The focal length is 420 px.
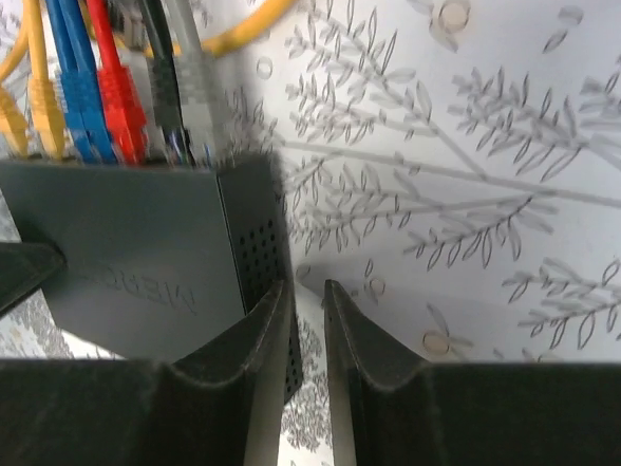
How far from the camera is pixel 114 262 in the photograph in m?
0.176

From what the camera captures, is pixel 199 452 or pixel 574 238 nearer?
pixel 199 452

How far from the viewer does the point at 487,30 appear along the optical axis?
10.1 cm

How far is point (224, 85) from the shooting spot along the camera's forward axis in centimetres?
15.0

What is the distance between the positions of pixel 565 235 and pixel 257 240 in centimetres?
9.2

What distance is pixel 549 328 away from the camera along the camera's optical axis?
4.51 inches

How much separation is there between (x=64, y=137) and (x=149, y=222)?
0.072 m

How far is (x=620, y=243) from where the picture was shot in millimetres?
99

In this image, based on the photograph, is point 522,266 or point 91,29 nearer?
point 522,266

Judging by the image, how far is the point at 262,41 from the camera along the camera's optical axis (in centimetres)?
13.6

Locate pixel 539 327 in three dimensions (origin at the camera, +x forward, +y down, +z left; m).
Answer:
(0.116, 0.027, -0.065)

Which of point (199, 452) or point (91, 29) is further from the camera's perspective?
point (91, 29)

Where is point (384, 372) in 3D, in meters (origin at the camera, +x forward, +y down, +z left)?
(0.071, 0.024, -0.013)

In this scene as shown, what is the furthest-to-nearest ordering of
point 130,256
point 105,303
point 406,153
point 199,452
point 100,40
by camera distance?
point 105,303 → point 130,256 → point 100,40 → point 406,153 → point 199,452

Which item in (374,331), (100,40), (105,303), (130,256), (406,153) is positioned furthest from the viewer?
(105,303)

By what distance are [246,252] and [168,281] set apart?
4.1cm

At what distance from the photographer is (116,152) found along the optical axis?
0.155 m

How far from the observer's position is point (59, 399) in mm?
32

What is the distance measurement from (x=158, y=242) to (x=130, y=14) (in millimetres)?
92

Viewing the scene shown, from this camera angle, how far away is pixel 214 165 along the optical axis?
0.131 metres

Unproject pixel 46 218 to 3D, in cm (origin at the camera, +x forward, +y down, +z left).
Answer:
(19.4, -0.7, 12.4)

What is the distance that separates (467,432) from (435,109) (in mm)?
98

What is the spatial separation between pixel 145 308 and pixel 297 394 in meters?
0.076
